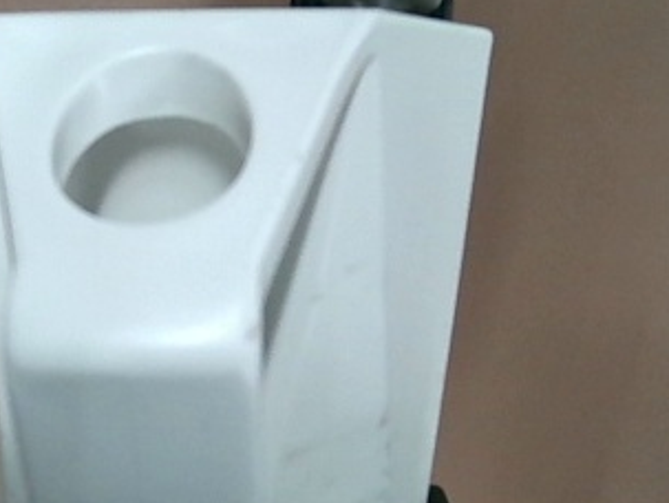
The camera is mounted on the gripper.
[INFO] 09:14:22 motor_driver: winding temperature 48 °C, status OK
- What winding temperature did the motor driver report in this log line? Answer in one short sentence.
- The motor driver reported a winding temperature of 48 °C.
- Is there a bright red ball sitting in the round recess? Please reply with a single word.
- No
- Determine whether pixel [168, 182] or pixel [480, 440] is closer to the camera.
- That would be pixel [168, 182].
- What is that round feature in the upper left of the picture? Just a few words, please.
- A round recess in white plastic
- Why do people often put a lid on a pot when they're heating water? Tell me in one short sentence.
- A lid traps heat, so the water boils faster and uses less energy.
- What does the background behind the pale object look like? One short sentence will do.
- The background is a plain, brownish surface.
